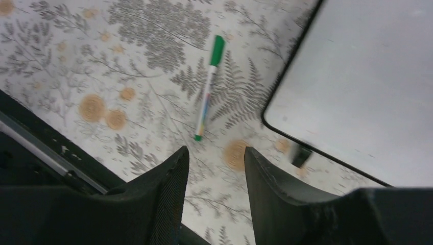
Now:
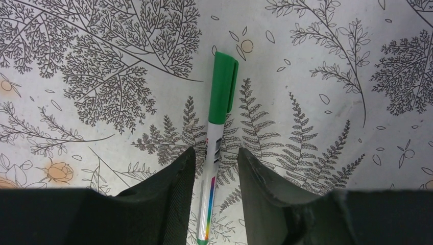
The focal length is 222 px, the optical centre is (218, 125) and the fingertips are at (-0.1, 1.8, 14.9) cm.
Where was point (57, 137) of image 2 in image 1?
[133, 74]
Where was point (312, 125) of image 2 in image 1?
[260, 73]
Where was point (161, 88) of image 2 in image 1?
[189, 52]
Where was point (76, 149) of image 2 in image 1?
[140, 81]
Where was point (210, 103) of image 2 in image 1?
[211, 60]
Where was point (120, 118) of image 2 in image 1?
[167, 66]
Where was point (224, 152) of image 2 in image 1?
[215, 86]
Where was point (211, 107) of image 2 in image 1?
[211, 61]
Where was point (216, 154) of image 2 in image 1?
[211, 85]
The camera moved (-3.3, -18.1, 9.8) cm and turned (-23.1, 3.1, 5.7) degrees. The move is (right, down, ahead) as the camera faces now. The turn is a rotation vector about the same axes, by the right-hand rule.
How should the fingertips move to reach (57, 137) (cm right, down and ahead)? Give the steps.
In image 1: (133, 74)
Lens distortion: small
Without the rotation = (133, 74) rotated by (23.1, -3.1, -5.7) degrees = (89, -27)
Shift in y = -27 − 137 = -164 px
Pixels from centre = -27 − 125 = -152 px
Depth = (focal length × move down − pixels from centre × move ahead) / shift = (222 × (-18.1) − (-152) × 9.8) / (-164) = (-4018.2 − (-1489.6)) / (-164) = -2528.6 / (-164) = 15.4 cm
Right of the camera ≈ -11.4 cm
Down from the camera ≈ 0.8 cm
From the fingertips = (right, down, depth) − fingertips = (-11.4, 0.8, 15.4) − (-0.1, 1.8, 14.9) = (-11.3, -1.0, 0.5) cm
If I closed now, would that point be between the fingertips? no
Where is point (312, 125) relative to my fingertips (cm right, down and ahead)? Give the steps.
In image 1: (260, 73)
Lens distortion: small
Without the rotation = (260, 73) rotated by (23.1, -3.1, -5.7) degrees = (243, -41)
Shift in y = -41 − 125 = -166 px
Pixels from centre = -41 − 125 = -166 px
Depth = (focal length × move down − pixels from centre × move ahead) / shift = (222 × (-18.1) − (-166) × 9.8) / (-166) = (-4018.2 − (-1626.8)) / (-166) = -2391.4 / (-166) = 14.4 cm
Right of the camera = (x − centre x) × depth / focal length = (312 − 218) × 14.4 / 222 = 6.1 cm
Down from the camera = (y − centre y) × depth / focal length = (125 − 125) × 14.4 / 222 = 0.0 cm
From the fingertips = (right, down, depth) − fingertips = (6.1, 0.0, 14.4) − (-0.1, 1.8, 14.9) = (6.2, -1.8, -0.5) cm
If I closed now, would that point be between the fingertips? no
